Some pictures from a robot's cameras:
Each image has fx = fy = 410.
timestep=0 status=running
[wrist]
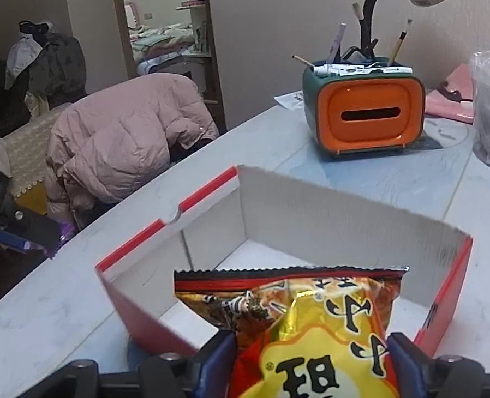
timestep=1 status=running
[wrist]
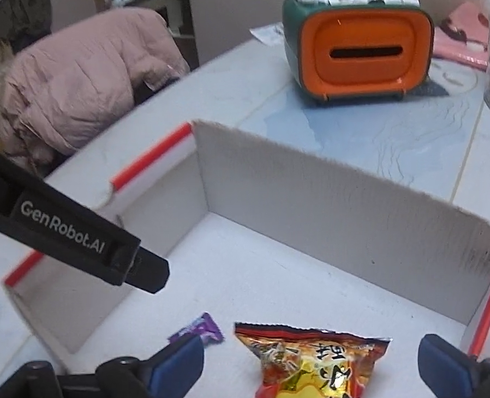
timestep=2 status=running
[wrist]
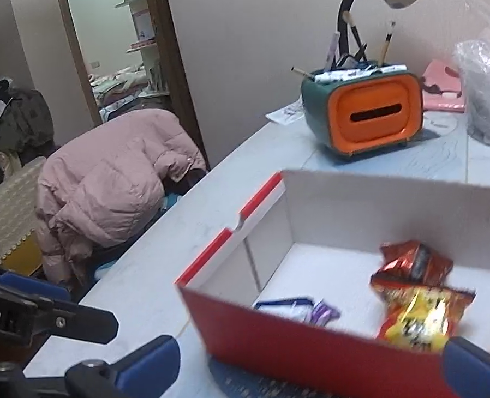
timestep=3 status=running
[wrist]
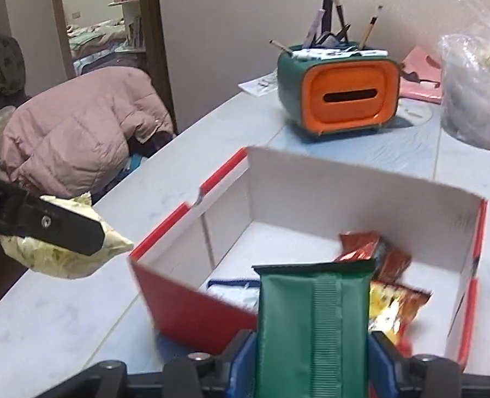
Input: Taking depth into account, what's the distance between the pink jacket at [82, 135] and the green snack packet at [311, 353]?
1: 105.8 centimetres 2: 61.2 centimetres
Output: 1: 105.8 centimetres
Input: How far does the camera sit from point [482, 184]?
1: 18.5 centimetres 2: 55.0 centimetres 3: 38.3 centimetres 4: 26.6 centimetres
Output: 2: 55.0 centimetres
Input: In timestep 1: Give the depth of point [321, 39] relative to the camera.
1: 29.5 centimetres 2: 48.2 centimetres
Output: 2: 48.2 centimetres
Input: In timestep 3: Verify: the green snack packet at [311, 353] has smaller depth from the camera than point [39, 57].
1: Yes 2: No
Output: 1: Yes
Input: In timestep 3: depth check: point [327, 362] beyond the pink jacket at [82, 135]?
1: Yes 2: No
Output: 2: No
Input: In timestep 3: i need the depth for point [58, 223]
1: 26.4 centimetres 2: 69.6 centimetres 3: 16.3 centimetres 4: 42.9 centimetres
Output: 3: 16.3 centimetres
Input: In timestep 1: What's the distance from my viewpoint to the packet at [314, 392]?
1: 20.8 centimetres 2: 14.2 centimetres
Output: 1: 20.8 centimetres
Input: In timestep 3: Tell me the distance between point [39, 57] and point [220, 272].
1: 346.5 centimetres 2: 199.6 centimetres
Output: 2: 199.6 centimetres
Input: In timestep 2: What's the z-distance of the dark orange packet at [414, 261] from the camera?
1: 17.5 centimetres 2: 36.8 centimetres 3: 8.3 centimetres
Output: 2: 36.8 centimetres
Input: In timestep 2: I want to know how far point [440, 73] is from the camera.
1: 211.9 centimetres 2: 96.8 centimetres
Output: 2: 96.8 centimetres
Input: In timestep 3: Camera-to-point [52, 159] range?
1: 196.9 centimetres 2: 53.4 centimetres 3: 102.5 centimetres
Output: 3: 102.5 centimetres
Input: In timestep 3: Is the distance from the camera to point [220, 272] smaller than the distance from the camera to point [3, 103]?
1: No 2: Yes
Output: 2: Yes
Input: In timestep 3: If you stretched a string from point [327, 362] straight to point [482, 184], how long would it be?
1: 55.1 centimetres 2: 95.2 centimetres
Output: 1: 55.1 centimetres
